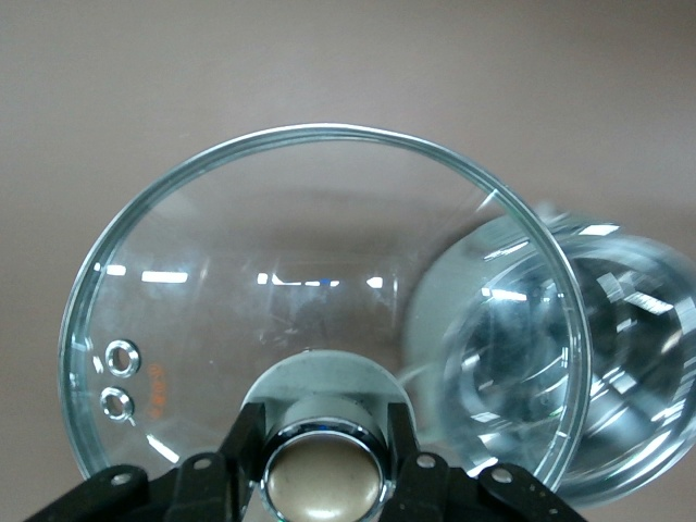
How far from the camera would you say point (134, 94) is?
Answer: 39.4 cm
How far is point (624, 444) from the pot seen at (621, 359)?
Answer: 8.6 cm
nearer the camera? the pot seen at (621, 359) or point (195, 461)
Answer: point (195, 461)
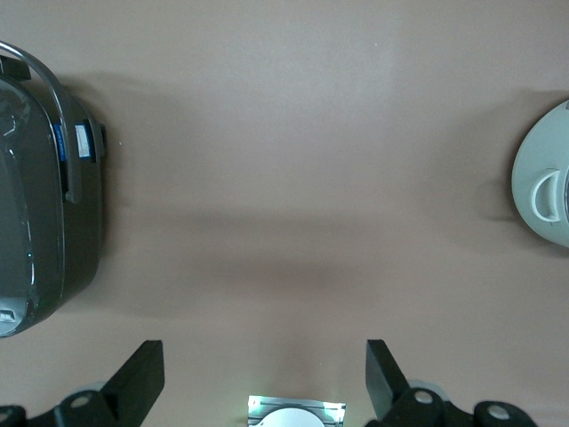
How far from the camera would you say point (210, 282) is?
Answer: 62.3 cm
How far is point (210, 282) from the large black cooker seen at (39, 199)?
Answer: 29.5 cm
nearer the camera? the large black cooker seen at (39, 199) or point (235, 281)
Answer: the large black cooker seen at (39, 199)
